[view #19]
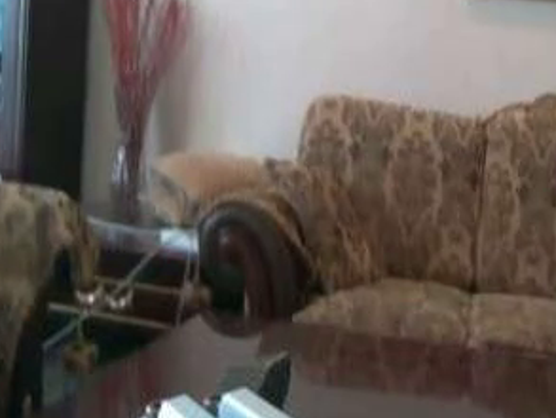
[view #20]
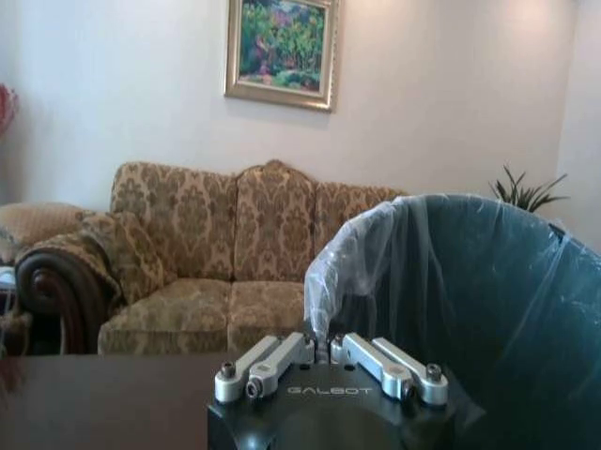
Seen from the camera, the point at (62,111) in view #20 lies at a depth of 2.04m.
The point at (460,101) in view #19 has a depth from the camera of 2.65m.
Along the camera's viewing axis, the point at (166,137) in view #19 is 3.10m out.
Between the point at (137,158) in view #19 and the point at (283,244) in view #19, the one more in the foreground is the point at (283,244) in view #19.
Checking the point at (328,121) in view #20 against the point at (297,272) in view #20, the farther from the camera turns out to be the point at (328,121) in view #20.
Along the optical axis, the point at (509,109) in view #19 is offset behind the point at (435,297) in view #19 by 0.34m.
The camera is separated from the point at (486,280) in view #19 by 2.29m.
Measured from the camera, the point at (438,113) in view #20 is 2.56m away.
